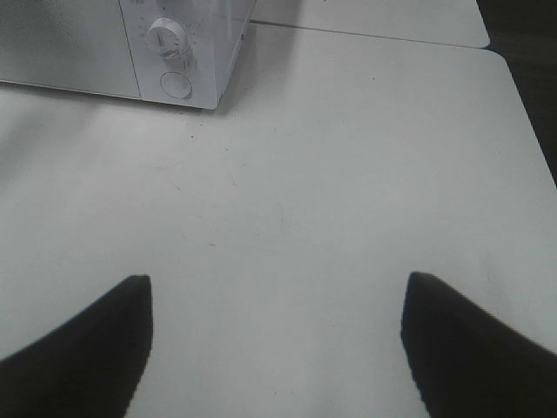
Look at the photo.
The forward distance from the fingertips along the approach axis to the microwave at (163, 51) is 38.0 cm.
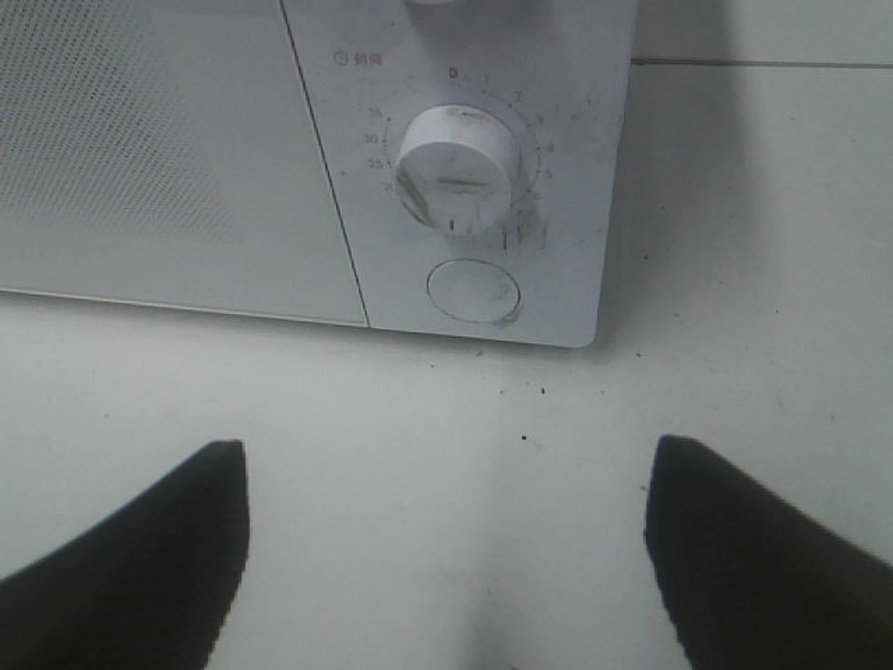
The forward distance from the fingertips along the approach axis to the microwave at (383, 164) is 12.9 cm.
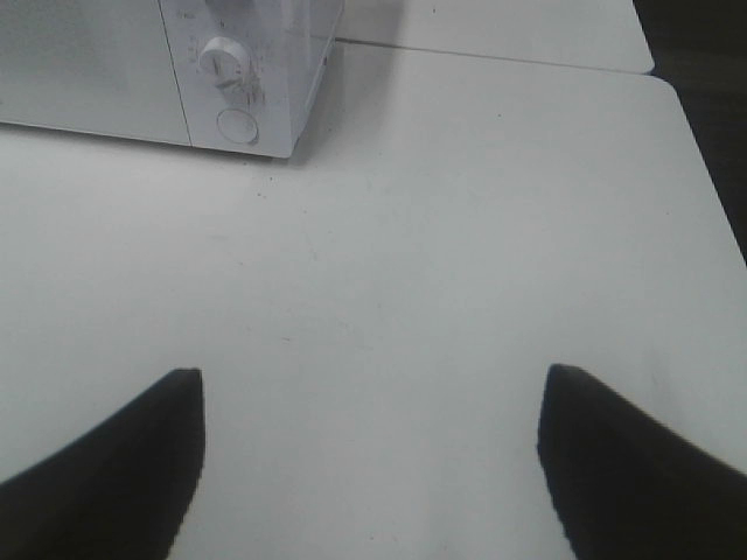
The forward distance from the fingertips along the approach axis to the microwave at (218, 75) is 37.8 cm.
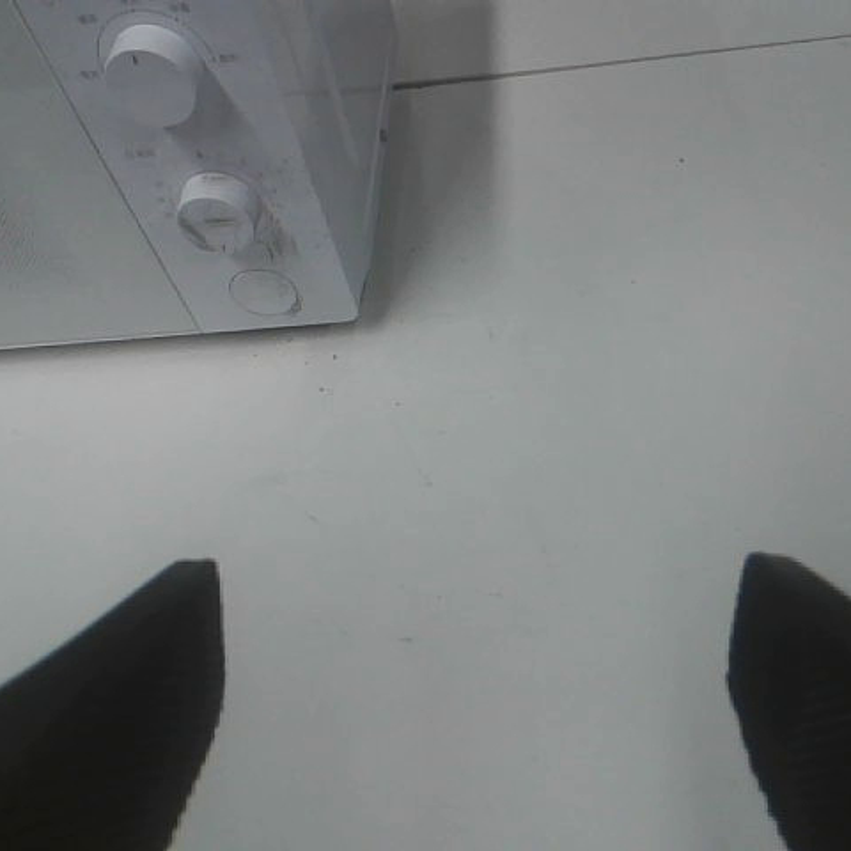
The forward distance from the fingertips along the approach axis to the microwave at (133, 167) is 32.7 cm.
